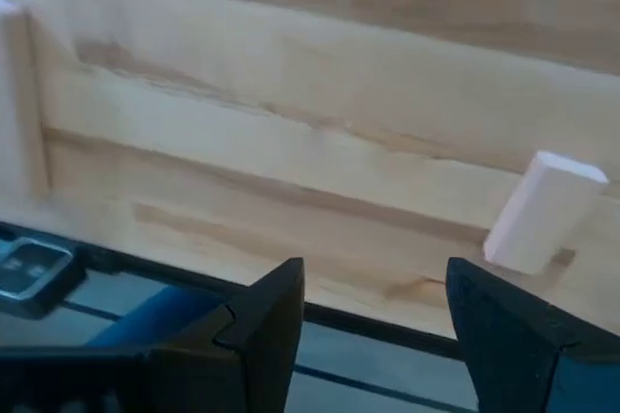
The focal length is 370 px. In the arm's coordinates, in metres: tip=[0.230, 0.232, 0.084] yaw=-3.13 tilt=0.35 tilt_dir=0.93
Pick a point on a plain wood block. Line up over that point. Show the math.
Plain wood block: at (562, 184)
Spot straight below the gripper: (408, 133)
Gap right in the picture ≈ 0.071 m
Gap up in the picture ≈ -0.011 m
Picture right, in the arm's axes = (cos(yaw), sin(yaw)) = (cos(-3.13), sin(-3.13)) = (-1.000, -0.012)
Picture up, in the arm's axes = (-sin(yaw), cos(yaw)) = (0.012, -1.000)
Move = gap right × picture right + gap up × picture up = 0.071 × (-1.000, -0.012) + (-0.011) × (0.012, -1.000) = (-0.071, 0.010) m
Target = tip + move = (0.230, 0.232) + (-0.071, 0.010) = (0.159, 0.242) m
Length of the move = √((-0.071)² + 0.010²) = 0.072 m
Lined up to begin with (within 0.02 m)? 0.072 ≥ 0.02, so no
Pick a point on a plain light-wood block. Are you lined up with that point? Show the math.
Plain light-wood block: at (6, 141)
Spot straight below the gripper: (408, 133)
Gap right in the picture ≈ -0.231 m
Gap up in the picture ≈ -0.019 m
Picture right, in the arm's axes = (cos(yaw), sin(yaw)) = (cos(-3.13), sin(-3.13)) = (-1.000, -0.012)
Picture up, in the arm's axes = (-sin(yaw), cos(yaw)) = (0.012, -1.000)
Move = gap right × picture right + gap up × picture up = -0.231 × (-1.000, -0.012) + (-0.019) × (0.012, -1.000) = (0.231, 0.022) m
Target = tip + move = (0.230, 0.232) + (0.231, 0.022) = (0.461, 0.254) m
Length of the move = √(0.231² + 0.022²) = 0.232 m
Lined up (within 0.02 m)? 0.232 ≥ 0.02, so no
